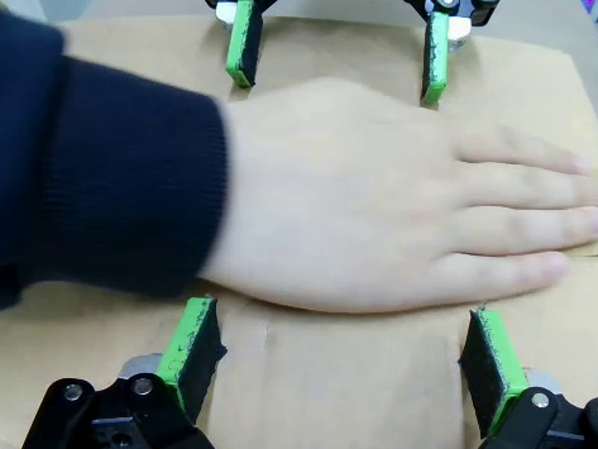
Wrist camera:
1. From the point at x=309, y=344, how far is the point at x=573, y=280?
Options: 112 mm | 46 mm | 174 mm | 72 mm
112 mm
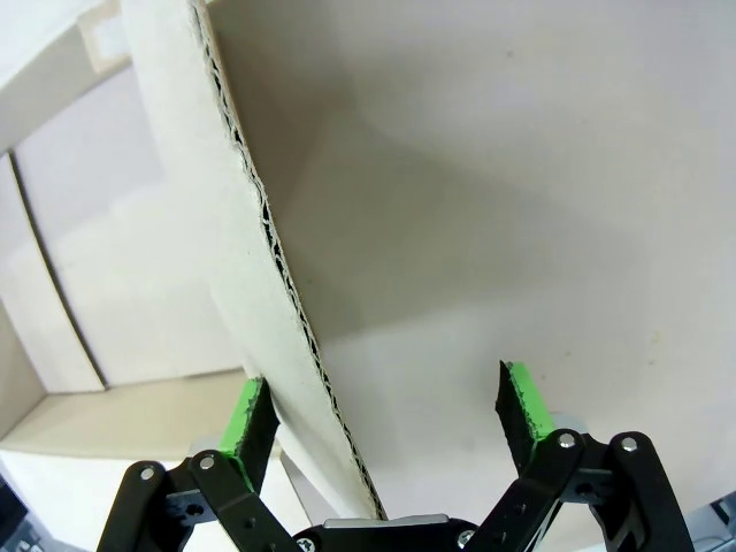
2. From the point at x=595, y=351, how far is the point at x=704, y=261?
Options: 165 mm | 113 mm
113 mm
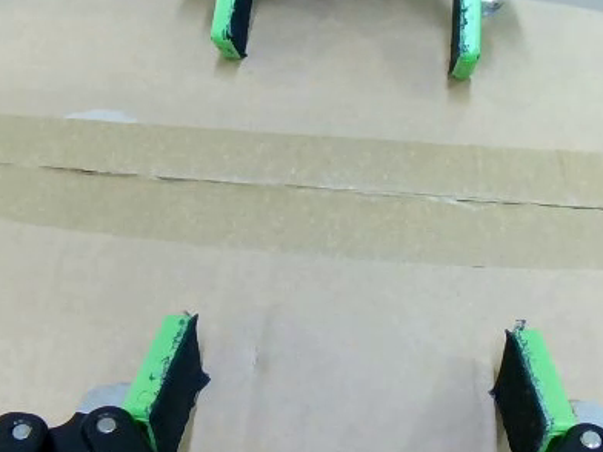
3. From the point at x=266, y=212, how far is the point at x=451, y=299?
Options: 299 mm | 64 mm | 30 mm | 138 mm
64 mm
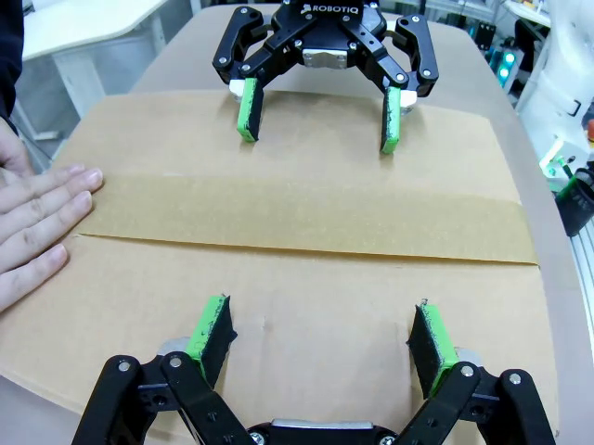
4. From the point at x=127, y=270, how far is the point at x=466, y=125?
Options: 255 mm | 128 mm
255 mm
